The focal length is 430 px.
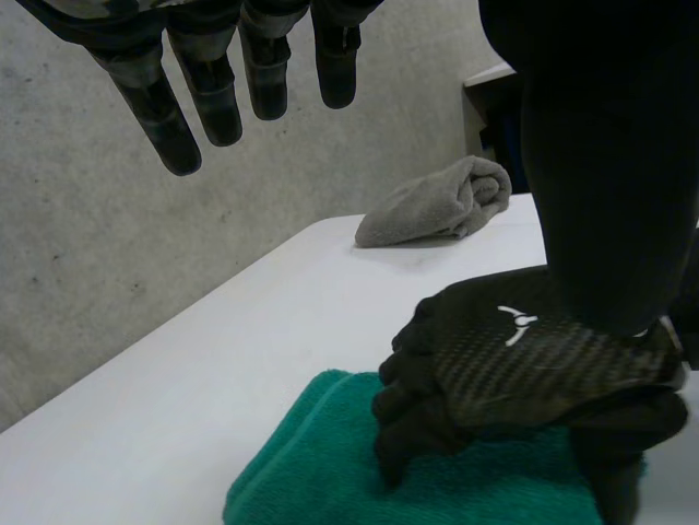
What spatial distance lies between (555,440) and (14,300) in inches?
25.16

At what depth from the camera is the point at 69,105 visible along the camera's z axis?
60.2 centimetres

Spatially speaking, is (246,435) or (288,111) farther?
(288,111)

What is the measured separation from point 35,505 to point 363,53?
1140 millimetres

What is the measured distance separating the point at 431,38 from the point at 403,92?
11.86 inches

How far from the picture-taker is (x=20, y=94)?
0.56 m

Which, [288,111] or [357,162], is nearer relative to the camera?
[288,111]

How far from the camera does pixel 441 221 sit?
0.58 meters

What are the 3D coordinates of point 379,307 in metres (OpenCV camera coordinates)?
(0.034, 0.049, 0.510)

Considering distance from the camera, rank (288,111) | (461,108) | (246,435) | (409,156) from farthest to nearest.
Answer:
1. (461,108)
2. (409,156)
3. (288,111)
4. (246,435)

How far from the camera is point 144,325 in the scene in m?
0.68

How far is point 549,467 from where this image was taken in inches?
7.89

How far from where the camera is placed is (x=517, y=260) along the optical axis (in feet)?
1.66

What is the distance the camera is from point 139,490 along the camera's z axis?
0.35 metres

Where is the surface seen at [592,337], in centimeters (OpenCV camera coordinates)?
(10.1, 3.0, 17.8)

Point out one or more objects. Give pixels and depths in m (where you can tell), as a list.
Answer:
- grey towel (437,201): 0.584 m
- green towel (318,465)

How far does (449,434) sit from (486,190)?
499mm

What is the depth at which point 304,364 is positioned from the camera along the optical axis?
1.465 feet
